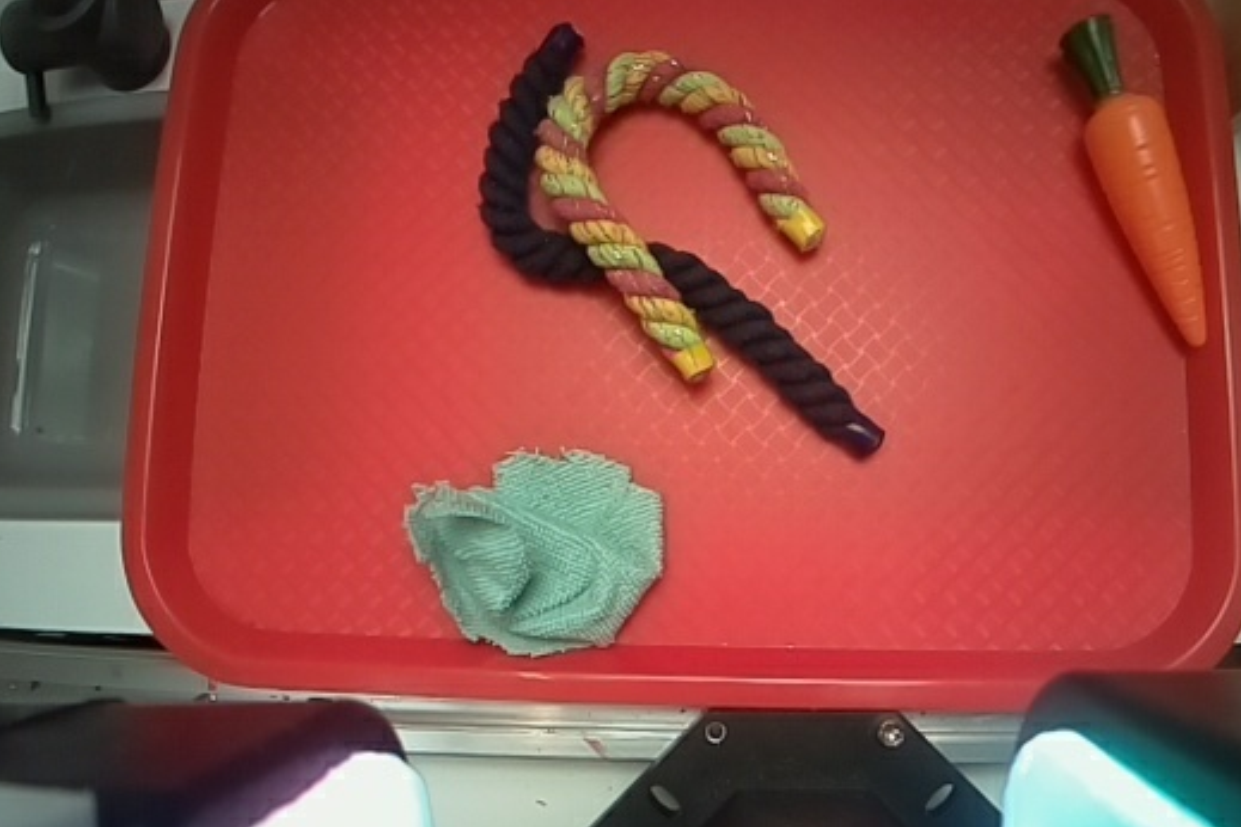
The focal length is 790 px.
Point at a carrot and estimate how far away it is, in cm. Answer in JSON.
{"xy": [1148, 178], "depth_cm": 26.9}
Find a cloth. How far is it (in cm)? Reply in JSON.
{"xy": [536, 548], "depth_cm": 26.9}
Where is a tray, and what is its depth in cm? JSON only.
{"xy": [1038, 529], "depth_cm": 27.7}
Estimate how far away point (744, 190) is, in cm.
28.9
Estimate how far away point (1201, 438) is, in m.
0.276
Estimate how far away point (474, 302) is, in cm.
29.0
